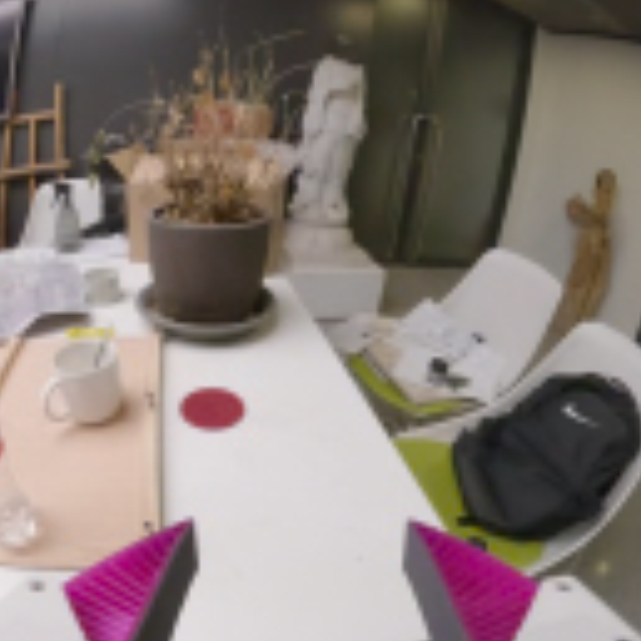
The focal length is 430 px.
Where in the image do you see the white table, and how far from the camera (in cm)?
(270,509), 44.0 cm

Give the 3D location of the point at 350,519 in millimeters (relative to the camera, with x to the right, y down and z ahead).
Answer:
(34, 217, 442)

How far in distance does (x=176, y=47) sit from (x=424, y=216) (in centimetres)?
234.8

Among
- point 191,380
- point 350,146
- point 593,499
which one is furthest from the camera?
point 350,146

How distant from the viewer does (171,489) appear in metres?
0.442

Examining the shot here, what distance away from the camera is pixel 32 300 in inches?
30.57

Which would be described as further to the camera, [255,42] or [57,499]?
[255,42]

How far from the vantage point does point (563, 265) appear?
3292 millimetres

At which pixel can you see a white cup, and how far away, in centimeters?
[81, 380], 46.3 centimeters

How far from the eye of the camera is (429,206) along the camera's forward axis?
11.519 ft

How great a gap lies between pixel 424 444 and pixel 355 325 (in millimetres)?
587

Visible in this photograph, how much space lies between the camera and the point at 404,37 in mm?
2774

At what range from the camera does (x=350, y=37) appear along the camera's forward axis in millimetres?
2529

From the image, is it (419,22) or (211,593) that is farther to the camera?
(419,22)

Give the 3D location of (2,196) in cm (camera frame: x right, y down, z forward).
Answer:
(-195.7, -84.1, 207.8)

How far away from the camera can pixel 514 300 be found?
1309 millimetres

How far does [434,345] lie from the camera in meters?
1.409

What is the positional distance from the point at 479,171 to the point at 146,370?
3616mm

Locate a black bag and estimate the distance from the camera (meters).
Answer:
(544,454), 0.793 meters

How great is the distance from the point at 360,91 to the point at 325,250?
0.956 metres

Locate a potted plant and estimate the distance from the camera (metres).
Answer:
(216, 211), 0.709 metres
